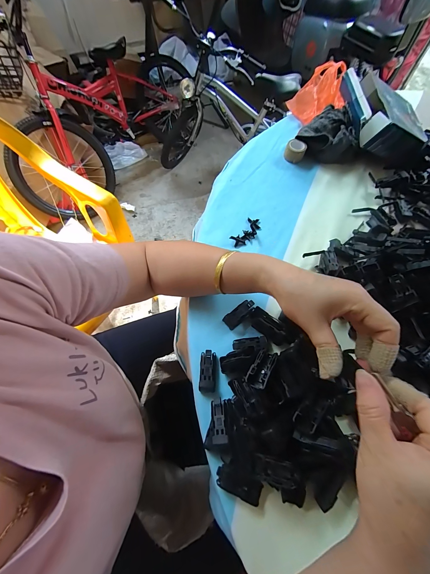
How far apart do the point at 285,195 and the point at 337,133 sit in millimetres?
159

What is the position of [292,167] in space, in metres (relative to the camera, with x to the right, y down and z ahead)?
(0.152, -0.234, 0.459)

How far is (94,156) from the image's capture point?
1356mm

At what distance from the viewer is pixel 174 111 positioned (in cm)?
163.0

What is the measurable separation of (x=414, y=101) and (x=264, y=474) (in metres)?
0.885

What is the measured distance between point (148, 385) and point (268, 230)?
368 millimetres

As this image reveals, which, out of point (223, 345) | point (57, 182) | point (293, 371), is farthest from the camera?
point (57, 182)

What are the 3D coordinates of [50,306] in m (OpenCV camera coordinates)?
(-0.143, 0.017, 0.203)

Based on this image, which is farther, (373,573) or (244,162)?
(244,162)

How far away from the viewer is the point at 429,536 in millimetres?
143

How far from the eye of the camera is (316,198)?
1.399 feet

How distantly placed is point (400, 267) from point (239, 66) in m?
1.117

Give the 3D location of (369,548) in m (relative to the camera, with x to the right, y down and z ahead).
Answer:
(0.100, 0.169, 0.154)

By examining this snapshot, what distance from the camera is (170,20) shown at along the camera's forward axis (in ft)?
5.176

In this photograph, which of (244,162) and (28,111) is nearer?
(244,162)

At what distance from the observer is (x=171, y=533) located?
0.390 metres

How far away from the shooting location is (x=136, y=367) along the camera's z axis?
23.58 inches

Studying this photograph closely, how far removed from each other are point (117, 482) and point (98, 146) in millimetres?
1618

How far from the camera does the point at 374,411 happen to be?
17.5cm

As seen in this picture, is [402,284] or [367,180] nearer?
[402,284]

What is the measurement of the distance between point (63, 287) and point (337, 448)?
290 millimetres

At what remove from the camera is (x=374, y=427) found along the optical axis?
0.564 feet

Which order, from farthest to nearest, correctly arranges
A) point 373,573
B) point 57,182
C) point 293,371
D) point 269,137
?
point 57,182
point 269,137
point 293,371
point 373,573
